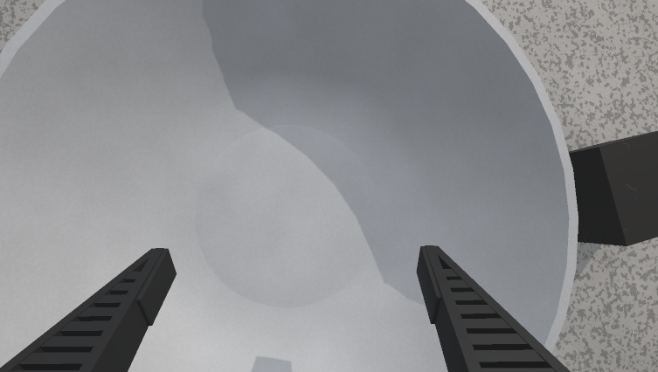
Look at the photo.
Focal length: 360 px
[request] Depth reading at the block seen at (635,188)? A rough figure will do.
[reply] 0.12 metres
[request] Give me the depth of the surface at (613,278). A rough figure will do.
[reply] 0.16 metres
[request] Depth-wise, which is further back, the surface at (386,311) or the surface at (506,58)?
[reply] the surface at (386,311)
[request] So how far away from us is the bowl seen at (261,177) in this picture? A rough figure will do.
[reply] 0.14 metres
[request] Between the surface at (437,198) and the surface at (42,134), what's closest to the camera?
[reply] the surface at (42,134)
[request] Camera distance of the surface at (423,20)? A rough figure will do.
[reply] 0.12 metres
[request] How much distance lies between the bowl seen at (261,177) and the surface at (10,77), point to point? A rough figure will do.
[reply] 0.08 metres
